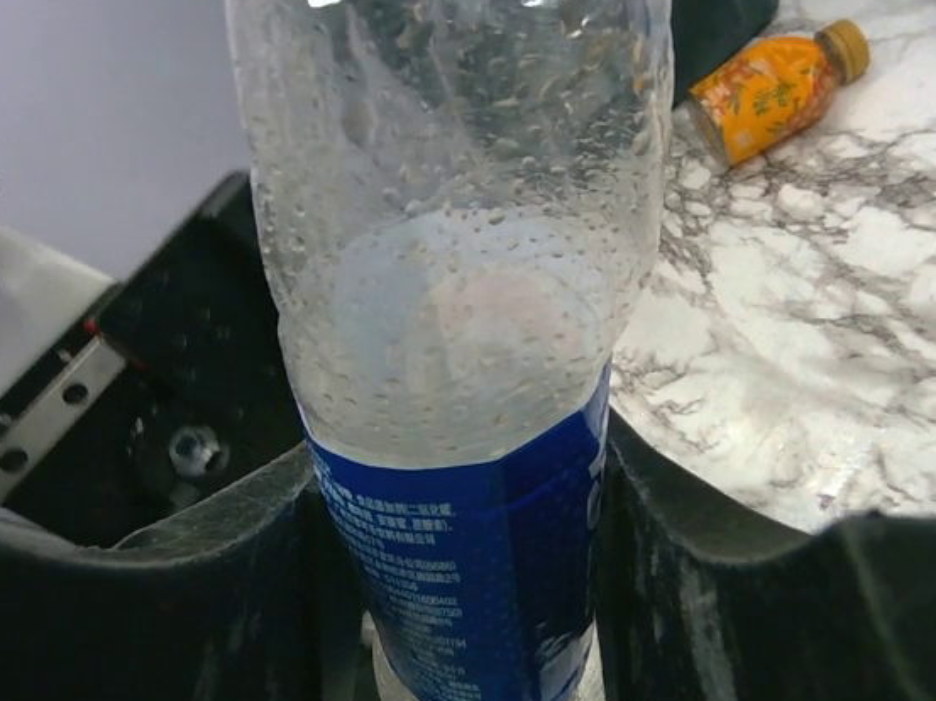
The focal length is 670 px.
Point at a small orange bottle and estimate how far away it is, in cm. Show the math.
Position in the image: (772, 90)
Endpoints: (757, 40), (804, 127)
Size in the image = sqrt((804 - 757)^2 + (127 - 40)^2) = 99 px
Physical size ≈ 6.8 cm
Depth = focal length * physical size / size in the image = 670 * 6.8 / 99 = 46.0 cm
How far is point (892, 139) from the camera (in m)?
0.429
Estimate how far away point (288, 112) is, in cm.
8.4
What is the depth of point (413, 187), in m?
0.087
